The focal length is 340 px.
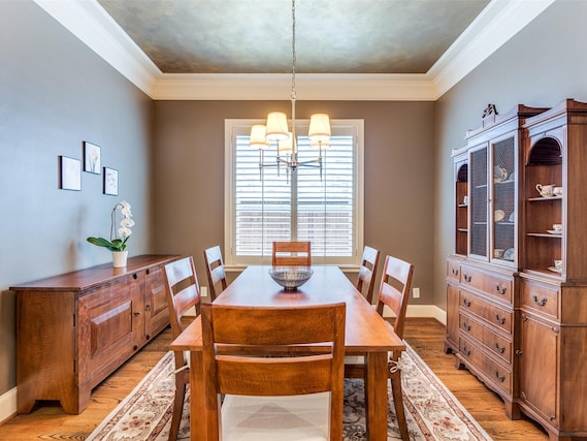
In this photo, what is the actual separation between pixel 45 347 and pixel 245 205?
2494mm

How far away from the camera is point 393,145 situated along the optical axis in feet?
13.6

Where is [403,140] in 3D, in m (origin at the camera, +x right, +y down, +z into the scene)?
(1.36, -0.98, 4.15)

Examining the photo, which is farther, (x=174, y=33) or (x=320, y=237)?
(x=320, y=237)

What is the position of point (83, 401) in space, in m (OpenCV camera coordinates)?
(-1.34, 1.15, 2.13)

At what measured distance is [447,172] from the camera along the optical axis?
383cm

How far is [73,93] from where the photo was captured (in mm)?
2697

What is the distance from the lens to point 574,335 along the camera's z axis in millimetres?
1775

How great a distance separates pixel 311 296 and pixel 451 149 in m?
2.69

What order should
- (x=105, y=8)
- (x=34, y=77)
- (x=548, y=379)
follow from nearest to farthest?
(x=548, y=379) → (x=34, y=77) → (x=105, y=8)

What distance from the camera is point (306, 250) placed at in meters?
3.35

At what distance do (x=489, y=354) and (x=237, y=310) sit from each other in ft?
7.12

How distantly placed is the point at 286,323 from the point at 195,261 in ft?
11.4

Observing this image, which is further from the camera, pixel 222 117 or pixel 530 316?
pixel 222 117

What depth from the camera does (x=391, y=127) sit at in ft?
13.6

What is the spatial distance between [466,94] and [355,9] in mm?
1508

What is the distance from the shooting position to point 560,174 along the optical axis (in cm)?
213

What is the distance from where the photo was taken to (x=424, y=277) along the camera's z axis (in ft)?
13.6

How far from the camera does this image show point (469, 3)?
8.71 feet

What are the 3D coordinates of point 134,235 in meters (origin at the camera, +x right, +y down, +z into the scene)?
(-1.76, 0.17, 3.70)

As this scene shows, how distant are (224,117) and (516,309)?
3540mm

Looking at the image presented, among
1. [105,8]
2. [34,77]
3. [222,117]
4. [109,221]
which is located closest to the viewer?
[34,77]
